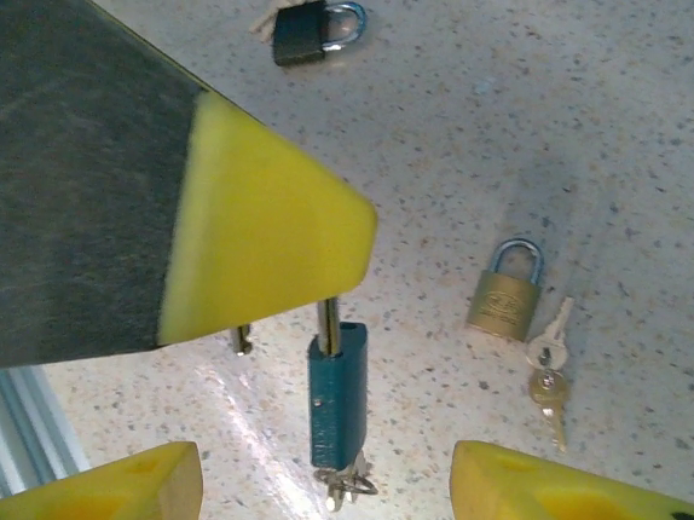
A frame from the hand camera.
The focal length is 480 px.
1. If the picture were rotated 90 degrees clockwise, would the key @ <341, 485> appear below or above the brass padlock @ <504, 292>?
above
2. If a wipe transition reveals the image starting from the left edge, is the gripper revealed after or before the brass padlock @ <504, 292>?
before
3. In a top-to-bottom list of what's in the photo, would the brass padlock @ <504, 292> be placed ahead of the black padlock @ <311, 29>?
no
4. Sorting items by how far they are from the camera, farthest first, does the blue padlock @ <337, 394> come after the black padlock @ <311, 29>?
yes
